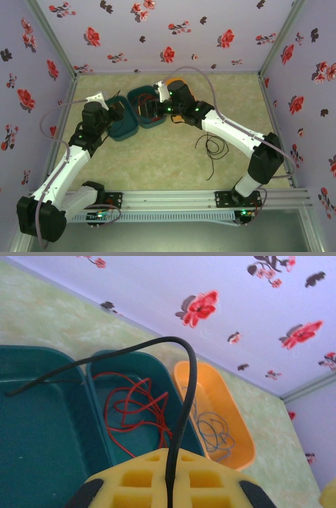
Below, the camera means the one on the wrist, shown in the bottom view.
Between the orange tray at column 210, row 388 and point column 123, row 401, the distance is 10 inches.
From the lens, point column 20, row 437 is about 10 inches away.
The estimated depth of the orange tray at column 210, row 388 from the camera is 21 inches.
